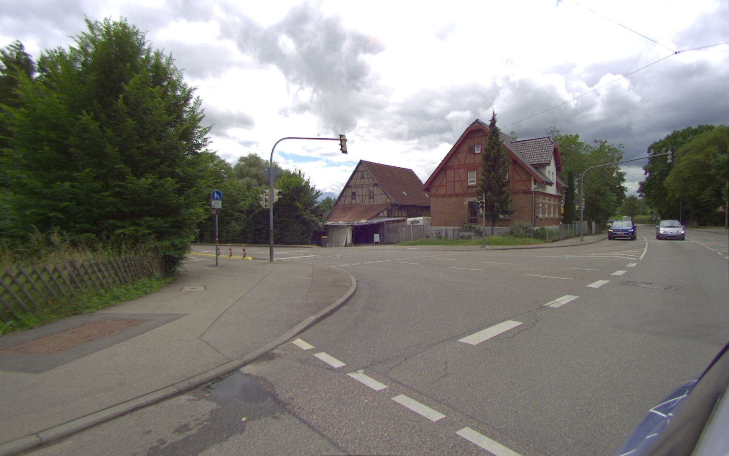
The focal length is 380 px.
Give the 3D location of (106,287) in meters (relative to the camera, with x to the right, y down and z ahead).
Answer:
(-4.84, 1.17, 7.20)

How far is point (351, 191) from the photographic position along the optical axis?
2148 inches

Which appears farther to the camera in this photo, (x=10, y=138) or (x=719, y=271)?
(x=719, y=271)

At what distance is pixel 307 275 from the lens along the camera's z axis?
1104 centimetres

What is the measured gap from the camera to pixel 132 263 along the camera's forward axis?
27.2 feet

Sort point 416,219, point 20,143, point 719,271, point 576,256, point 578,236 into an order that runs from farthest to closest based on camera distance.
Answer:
1. point 416,219
2. point 578,236
3. point 576,256
4. point 719,271
5. point 20,143

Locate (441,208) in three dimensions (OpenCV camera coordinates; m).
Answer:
(8.13, -1.44, 37.33)

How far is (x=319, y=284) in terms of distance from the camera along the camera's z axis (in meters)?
9.12

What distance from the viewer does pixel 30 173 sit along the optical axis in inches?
399

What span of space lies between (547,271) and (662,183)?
280 feet

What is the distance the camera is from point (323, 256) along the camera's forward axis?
782 inches

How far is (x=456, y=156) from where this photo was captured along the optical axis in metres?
36.2

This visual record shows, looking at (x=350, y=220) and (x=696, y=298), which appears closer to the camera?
(x=696, y=298)

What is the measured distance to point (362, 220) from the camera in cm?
4598

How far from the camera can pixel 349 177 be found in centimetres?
5427

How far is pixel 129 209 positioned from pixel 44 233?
6.94 feet

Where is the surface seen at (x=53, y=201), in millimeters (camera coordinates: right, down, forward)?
(-7933, -563, 9762)

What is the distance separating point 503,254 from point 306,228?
22.1 metres

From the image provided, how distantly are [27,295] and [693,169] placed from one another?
77.9 meters

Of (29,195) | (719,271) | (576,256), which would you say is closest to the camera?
(29,195)

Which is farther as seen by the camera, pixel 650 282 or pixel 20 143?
pixel 20 143

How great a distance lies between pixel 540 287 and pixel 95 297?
9.21 meters

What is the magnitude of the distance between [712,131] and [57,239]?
271 ft
